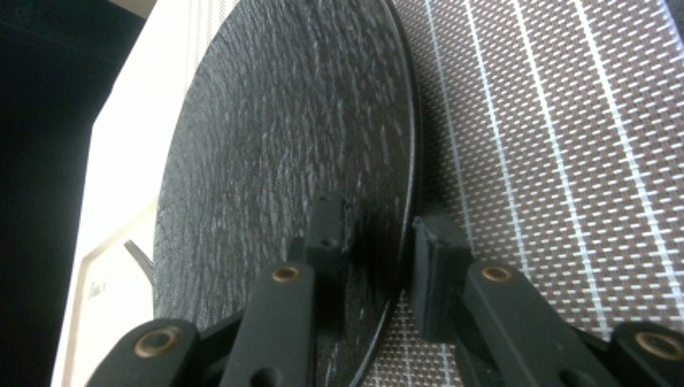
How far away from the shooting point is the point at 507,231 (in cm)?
9.1

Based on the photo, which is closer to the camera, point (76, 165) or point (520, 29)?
point (520, 29)

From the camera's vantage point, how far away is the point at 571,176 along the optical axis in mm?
82

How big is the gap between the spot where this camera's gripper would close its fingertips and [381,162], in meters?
0.029

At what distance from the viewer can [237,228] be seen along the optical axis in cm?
17.8

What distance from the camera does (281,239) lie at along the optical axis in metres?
0.141

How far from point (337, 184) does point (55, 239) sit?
1.346 meters

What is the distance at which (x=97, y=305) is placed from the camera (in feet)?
1.367

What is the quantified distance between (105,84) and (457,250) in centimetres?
145.9

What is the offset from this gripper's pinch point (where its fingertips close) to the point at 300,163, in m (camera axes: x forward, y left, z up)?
(0.023, 0.025, 0.018)

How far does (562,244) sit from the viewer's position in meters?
0.082

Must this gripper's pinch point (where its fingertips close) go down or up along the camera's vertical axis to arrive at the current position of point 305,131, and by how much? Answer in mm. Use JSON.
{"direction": "up", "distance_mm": 31}

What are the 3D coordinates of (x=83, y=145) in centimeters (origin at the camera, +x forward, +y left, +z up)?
(115.4, 85.7, 15.7)

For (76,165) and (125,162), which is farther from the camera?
(76,165)

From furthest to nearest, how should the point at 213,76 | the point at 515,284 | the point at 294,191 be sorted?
the point at 213,76 > the point at 294,191 > the point at 515,284

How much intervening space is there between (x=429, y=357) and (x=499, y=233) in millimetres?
41

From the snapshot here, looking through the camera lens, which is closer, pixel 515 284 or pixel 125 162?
pixel 515 284

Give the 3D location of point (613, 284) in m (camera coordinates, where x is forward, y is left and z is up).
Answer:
(0.074, -0.058, -0.019)

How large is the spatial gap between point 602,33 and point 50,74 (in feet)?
4.770

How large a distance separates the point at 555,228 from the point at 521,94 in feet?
0.121

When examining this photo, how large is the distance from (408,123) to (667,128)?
0.052 m

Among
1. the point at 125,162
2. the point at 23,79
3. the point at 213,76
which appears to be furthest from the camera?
the point at 23,79

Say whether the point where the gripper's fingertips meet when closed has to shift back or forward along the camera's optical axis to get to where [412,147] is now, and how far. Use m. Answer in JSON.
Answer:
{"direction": "back", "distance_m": 0.035}

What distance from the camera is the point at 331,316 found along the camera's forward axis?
7.6 centimetres

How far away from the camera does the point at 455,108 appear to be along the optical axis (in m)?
0.108

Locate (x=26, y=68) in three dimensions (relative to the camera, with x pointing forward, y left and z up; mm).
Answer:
(1065, 961, 381)

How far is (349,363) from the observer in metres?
0.080
